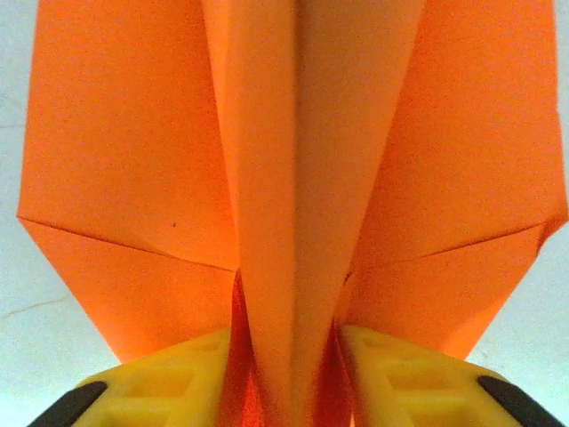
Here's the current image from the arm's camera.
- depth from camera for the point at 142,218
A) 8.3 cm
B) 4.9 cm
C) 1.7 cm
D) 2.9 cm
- A
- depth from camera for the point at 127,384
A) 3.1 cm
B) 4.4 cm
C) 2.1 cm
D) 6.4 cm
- D
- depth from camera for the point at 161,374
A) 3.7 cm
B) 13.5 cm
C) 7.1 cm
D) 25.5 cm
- C
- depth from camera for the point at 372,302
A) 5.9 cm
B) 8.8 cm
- B
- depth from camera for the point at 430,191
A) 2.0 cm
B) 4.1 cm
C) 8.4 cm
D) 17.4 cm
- C
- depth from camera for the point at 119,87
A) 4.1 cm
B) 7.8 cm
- B
